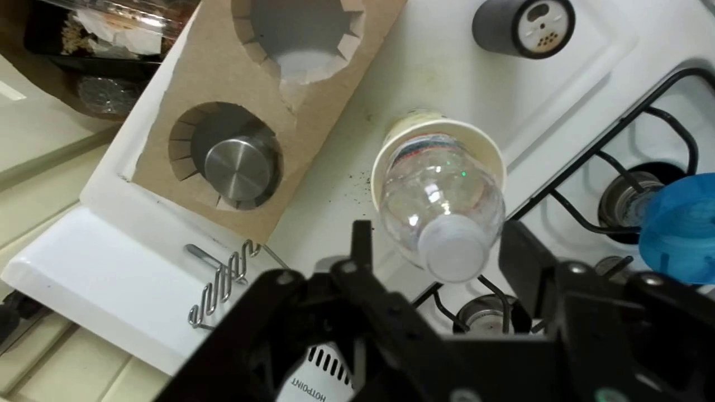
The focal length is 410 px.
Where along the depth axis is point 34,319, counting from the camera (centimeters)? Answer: 37.5 cm.
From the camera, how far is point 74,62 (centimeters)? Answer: 49.7 cm.
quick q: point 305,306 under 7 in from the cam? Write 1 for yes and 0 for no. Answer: 1
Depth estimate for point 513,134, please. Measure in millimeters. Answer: 371 mm.
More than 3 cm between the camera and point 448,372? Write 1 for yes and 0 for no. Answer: 1
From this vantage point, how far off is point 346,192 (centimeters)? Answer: 39.3 cm.
